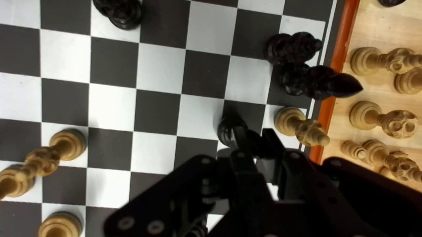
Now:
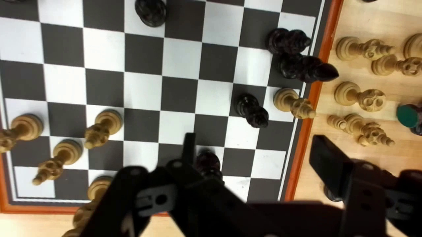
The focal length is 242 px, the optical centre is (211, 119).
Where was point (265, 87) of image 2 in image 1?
[263, 105]
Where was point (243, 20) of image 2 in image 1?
[237, 23]
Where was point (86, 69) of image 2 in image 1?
[42, 79]
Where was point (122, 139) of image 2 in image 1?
[85, 165]
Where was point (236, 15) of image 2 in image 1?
[227, 18]
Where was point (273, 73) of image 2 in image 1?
[274, 89]
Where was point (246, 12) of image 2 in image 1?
[240, 14]
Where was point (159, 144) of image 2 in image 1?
[132, 173]
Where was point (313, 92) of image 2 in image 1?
[324, 112]
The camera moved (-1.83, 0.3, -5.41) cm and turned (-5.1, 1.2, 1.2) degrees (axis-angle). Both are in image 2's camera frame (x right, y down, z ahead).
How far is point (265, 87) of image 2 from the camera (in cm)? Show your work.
Same point in image 1: (263, 105)
Lens distortion: small
With the camera's turn undone = (263, 105) rotated by (5.1, -1.2, -1.2) degrees = (258, 82)
Parallax in x = 258 − 265 = -7 px, too small to triangulate
Depth by eye ≈ 28.1 cm
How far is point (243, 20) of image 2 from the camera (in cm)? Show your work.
Same point in image 1: (237, 23)
Lens distortion: small
With the camera's turn undone = (237, 23) rotated by (5.1, -1.2, -1.2) degrees = (231, -3)
Parallax in y = -3 − 20 = -23 px
Pixels from centre = -3 − 119 = -122 px
Depth = (focal length × move down − pixels from centre × move ahead) ÷ parallax = (242 × 0.3 − (-122) × (-5.41)) ÷ (-23) = (72.6 − 660.02) ÷ (-23) = -587.42 ÷ (-23) = 25.5 cm
